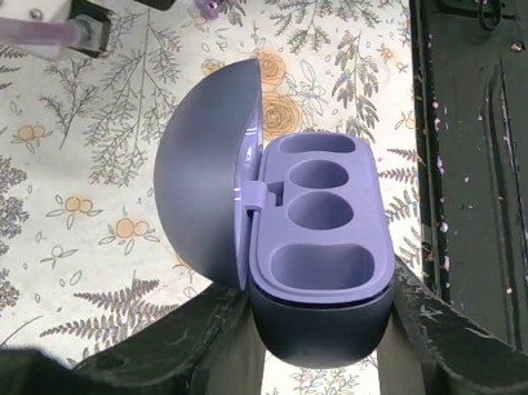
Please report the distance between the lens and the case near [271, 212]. 11.1 centimetres
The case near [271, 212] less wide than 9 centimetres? Yes
